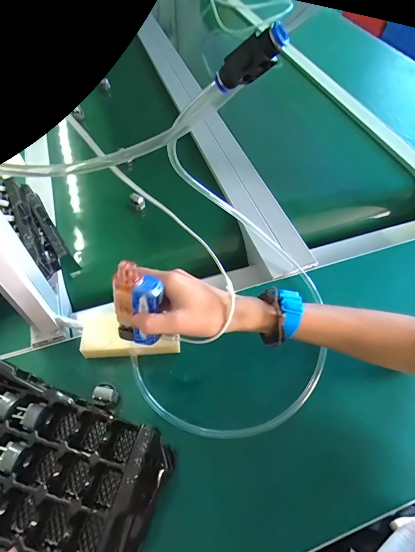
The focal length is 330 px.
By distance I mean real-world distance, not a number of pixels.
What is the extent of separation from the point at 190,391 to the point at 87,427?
121 millimetres

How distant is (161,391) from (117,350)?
7.3cm

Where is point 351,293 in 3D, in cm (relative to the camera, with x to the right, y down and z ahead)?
(24.6, 3.0, 56.0)

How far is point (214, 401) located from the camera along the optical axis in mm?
402

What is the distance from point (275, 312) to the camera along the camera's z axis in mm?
341

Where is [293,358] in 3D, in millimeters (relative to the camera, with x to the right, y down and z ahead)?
(108, 104, 409)

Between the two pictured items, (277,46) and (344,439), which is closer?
(277,46)

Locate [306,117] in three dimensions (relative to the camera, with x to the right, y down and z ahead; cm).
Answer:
(27.7, -44.5, 91.5)

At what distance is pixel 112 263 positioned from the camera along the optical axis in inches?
24.06

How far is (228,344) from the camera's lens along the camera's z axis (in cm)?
41.6

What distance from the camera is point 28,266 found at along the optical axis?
368mm

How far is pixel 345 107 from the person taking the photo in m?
0.767

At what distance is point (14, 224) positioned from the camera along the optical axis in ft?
1.504

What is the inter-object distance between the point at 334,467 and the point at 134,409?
0.234 metres

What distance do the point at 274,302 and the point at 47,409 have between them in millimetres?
259

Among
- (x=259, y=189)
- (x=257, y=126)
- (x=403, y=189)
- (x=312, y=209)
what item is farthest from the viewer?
(x=257, y=126)

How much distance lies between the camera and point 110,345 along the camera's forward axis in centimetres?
40.4

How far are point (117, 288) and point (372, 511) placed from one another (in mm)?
351

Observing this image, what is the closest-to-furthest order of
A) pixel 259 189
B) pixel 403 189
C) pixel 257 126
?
pixel 259 189, pixel 403 189, pixel 257 126

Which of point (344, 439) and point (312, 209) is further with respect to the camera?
point (312, 209)

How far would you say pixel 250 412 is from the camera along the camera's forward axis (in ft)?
1.323

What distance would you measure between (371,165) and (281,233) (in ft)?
1.126

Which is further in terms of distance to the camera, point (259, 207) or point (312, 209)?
point (312, 209)
